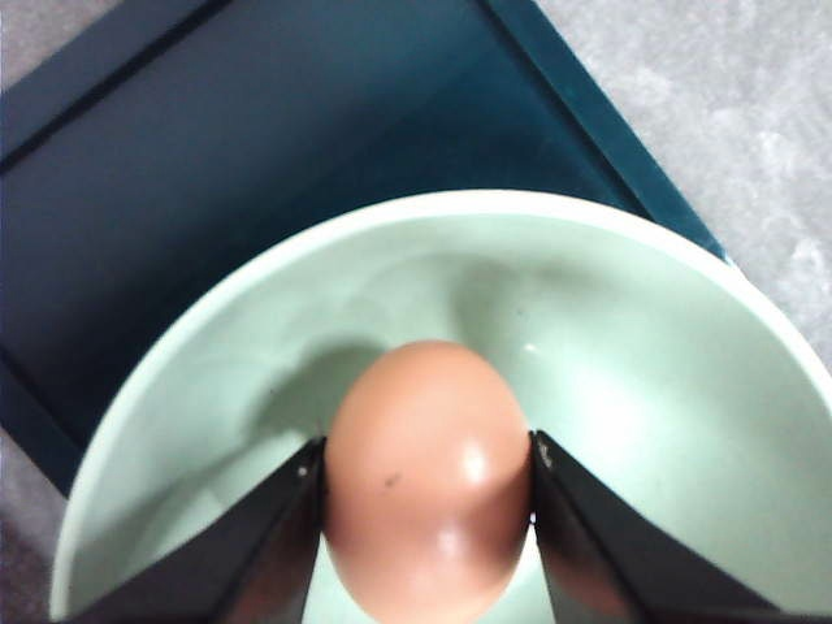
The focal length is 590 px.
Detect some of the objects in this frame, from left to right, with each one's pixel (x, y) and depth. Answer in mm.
- dark blue tray: [169, 146]; 144 mm
- light green bowl: [648, 356]; 127 mm

